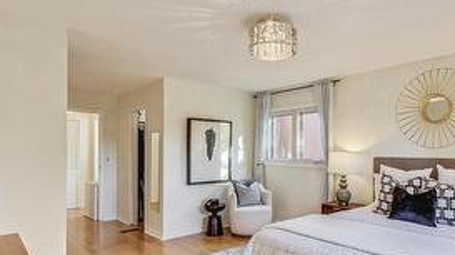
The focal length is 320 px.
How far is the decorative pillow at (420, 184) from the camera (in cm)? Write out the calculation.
Edges: (402, 188), (436, 180)
Actual span ≈ 34.0 cm
Span in the image = sqrt((436 - 402)^2 + (188 - 180)^2) = 35 px
Depth = focal length * actual span / span in the image = 320 * 34.0 / 35 = 310.9 cm
